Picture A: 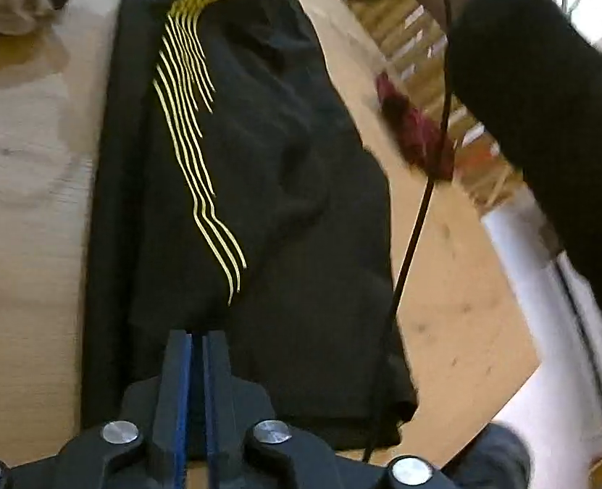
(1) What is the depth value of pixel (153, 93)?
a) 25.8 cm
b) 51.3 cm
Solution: a) 25.8 cm
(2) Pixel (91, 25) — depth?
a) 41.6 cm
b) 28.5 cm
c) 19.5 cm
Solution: b) 28.5 cm
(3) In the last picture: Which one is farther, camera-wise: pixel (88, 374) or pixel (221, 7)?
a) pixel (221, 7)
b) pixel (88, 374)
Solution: a) pixel (221, 7)
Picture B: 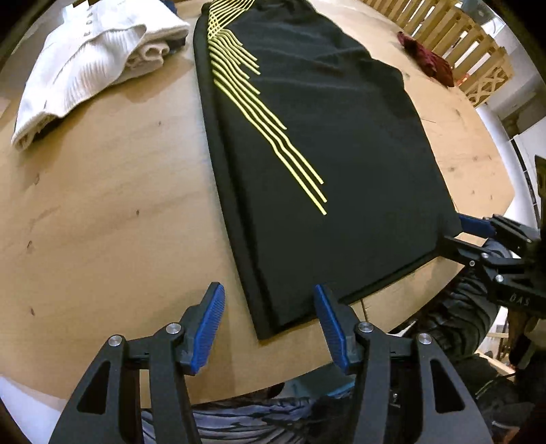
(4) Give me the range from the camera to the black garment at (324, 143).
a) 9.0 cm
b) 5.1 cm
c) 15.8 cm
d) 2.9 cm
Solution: c) 15.8 cm
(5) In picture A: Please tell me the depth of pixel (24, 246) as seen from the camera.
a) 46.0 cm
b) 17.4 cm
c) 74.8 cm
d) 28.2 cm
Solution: b) 17.4 cm
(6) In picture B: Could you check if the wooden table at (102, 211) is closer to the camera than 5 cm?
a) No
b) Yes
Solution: a) No
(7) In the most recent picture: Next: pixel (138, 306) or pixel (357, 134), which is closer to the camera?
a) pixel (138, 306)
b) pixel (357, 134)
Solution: a) pixel (138, 306)
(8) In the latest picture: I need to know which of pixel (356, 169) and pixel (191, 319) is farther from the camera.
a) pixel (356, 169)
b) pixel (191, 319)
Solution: a) pixel (356, 169)
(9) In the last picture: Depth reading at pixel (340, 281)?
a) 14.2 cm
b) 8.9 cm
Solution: a) 14.2 cm
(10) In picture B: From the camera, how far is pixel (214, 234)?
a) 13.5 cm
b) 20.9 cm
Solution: a) 13.5 cm
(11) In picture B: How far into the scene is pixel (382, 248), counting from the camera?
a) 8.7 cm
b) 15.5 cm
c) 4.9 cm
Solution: b) 15.5 cm
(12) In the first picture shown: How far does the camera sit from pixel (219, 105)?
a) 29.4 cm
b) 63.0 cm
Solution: a) 29.4 cm
